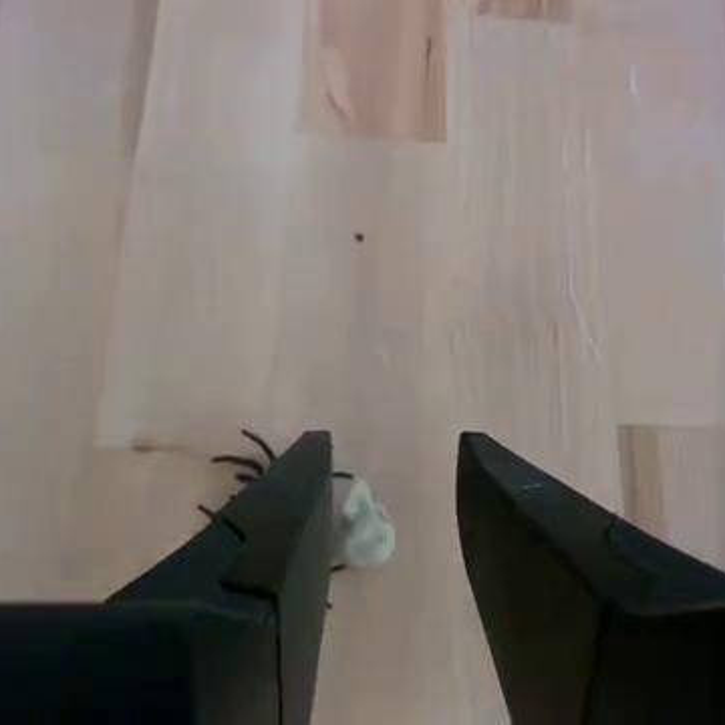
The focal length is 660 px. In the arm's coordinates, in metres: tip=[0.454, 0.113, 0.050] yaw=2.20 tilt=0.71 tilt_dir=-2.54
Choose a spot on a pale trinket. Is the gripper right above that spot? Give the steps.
Pale trinket: at (361, 526)
Going straight down, the gripper lands at: (385, 506)
Gap right in the picture ≈ -0.006 m
Gap up in the picture ≈ -0.004 m
Picture right, in the arm's axes = (cos(yaw), sin(yaw)) = (cos(2.20), sin(2.20)) = (-0.589, 0.808)
Picture up, in the arm's axes = (-sin(yaw), cos(yaw)) = (-0.808, -0.589)
Move = gap right × picture right + gap up × picture up = -0.006 × (-0.589, 0.808) + (-0.004) × (-0.808, -0.589) = (0.007, -0.002) m
New position = tip + move = (0.454, 0.113) + (0.007, -0.002) = (0.461, 0.111) m
Distance to move = √(0.007² + (-0.002)²) = 0.007 m
Lined up (within 0.02 m)? 0.007 < 0.02, so yes
